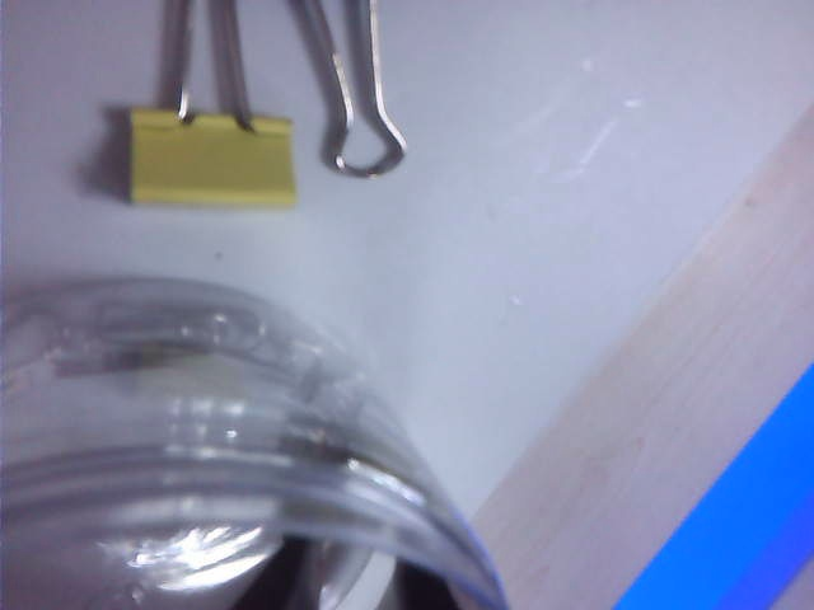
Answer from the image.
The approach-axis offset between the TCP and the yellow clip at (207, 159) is 3 centimeters.
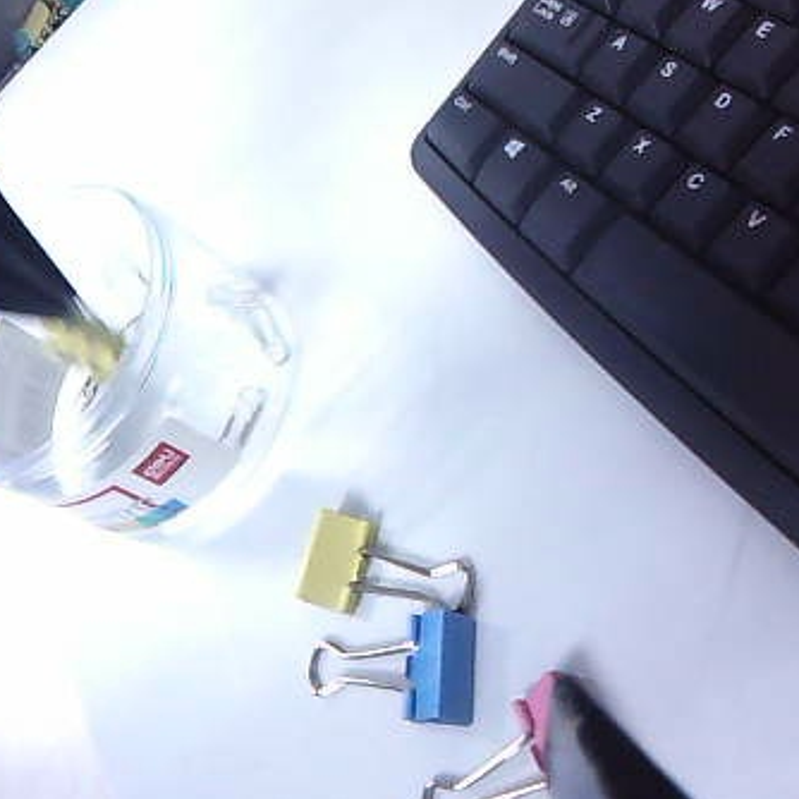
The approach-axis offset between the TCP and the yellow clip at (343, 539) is 16 centimeters.
